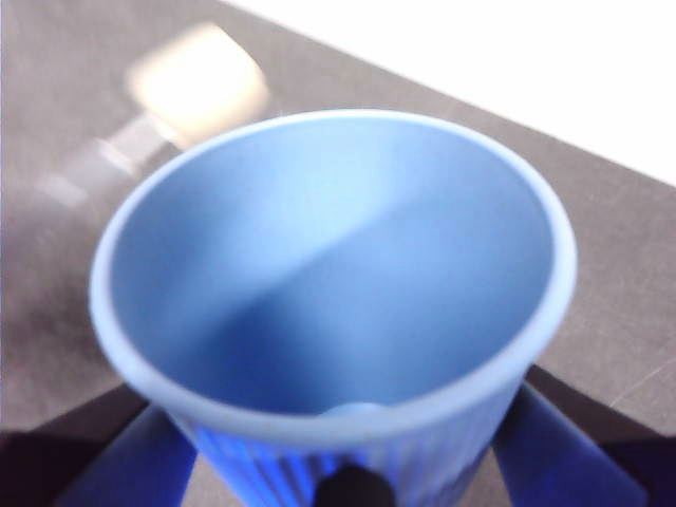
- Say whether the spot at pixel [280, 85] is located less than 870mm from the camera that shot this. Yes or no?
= yes
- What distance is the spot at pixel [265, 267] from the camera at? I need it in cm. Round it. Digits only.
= 12
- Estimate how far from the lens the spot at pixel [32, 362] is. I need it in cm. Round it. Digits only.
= 35
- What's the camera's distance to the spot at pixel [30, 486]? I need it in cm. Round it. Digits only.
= 6
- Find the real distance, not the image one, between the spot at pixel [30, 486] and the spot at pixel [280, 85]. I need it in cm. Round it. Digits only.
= 66
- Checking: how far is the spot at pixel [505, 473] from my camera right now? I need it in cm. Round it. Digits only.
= 11
